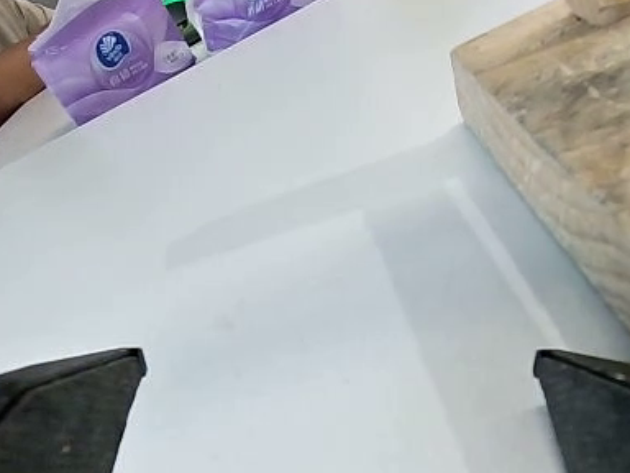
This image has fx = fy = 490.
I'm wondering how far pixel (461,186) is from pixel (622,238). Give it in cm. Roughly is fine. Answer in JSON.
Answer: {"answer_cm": 8}
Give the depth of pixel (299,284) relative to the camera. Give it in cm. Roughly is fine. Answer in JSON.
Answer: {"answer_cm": 17}
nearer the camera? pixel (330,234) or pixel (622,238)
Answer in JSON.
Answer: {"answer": "pixel (622,238)"}
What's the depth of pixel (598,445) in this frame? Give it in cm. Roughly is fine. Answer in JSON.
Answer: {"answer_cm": 7}
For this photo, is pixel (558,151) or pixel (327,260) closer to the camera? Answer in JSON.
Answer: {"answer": "pixel (558,151)"}
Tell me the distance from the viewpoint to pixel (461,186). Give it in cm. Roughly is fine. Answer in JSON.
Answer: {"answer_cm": 18}
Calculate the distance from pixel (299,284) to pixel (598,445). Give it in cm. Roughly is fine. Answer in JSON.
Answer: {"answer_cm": 11}
